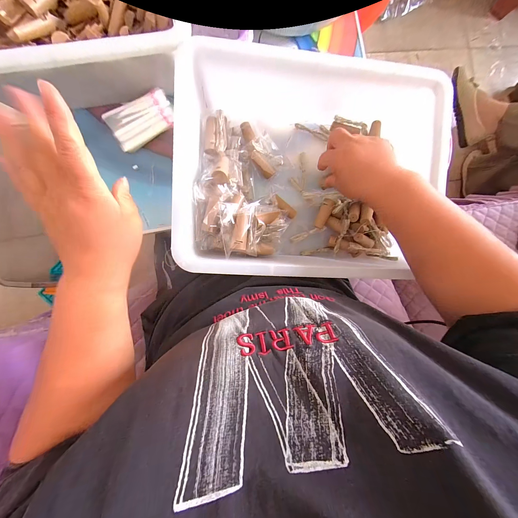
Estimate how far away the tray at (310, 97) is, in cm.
35.1
